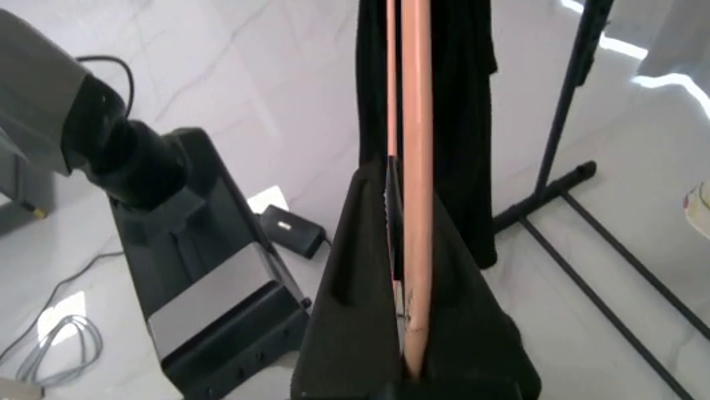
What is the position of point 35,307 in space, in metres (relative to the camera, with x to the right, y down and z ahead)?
(-0.985, 0.331, 1.312)

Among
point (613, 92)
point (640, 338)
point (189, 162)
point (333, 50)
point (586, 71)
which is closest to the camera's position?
point (189, 162)

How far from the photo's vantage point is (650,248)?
107.0 cm

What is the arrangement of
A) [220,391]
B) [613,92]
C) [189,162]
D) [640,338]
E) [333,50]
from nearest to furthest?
1. [220,391]
2. [189,162]
3. [640,338]
4. [613,92]
5. [333,50]

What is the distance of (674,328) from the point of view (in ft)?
3.229

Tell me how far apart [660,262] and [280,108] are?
4.002 feet

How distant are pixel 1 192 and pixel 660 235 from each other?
188.6cm

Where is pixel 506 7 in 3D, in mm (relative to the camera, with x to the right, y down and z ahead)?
(560, -710, 1550)

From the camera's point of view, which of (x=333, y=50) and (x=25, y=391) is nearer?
(x=25, y=391)

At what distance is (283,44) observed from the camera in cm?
169.0

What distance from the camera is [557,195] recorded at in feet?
3.870

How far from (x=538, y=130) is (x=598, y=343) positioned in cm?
61.6

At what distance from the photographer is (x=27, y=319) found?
129.7 centimetres

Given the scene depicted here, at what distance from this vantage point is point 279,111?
5.004 ft

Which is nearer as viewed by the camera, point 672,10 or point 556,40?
point 672,10

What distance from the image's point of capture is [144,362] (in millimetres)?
1152

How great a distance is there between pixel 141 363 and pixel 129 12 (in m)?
1.693

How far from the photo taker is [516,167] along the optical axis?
4.128 feet

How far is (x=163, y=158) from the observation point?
47.6cm

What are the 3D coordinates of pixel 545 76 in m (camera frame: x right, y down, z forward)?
(0.617, -0.400, 1.373)

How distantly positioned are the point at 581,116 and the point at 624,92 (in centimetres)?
15.0
